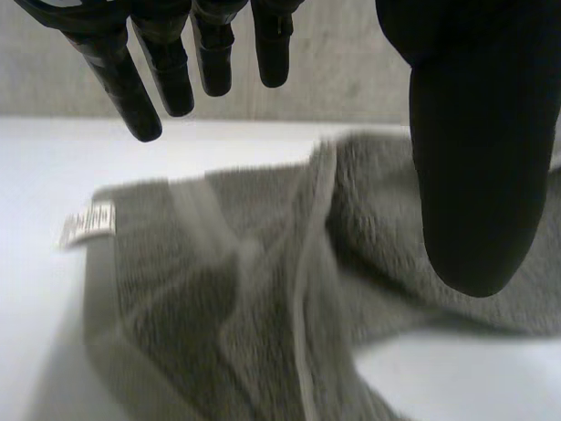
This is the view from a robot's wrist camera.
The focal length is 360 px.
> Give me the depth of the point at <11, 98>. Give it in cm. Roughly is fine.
61
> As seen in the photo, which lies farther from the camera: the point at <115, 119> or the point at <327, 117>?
point at <327, 117>
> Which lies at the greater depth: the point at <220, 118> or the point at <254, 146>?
point at <220, 118>
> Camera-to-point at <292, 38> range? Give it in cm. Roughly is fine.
68
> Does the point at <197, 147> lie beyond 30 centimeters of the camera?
yes
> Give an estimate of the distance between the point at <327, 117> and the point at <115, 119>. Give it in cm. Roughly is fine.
41
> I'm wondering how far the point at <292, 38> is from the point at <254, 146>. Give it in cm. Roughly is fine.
25
